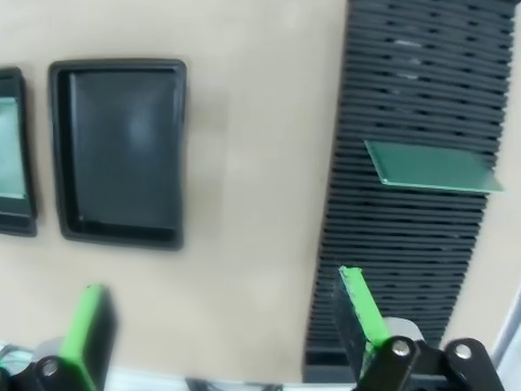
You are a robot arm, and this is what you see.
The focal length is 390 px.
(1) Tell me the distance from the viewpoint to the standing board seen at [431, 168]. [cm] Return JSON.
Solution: {"answer_cm": 32.1}
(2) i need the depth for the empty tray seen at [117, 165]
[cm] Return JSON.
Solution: {"answer_cm": 38.9}
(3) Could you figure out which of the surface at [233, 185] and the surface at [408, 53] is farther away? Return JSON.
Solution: {"answer": "surface at [233, 185]"}
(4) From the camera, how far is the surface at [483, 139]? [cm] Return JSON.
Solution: {"answer_cm": 35.6}
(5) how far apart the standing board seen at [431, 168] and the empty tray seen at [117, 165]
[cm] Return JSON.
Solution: {"answer_cm": 30.6}
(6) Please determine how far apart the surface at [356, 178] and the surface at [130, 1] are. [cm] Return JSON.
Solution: {"answer_cm": 28.0}
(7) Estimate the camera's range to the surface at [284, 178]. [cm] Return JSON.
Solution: {"answer_cm": 39.4}
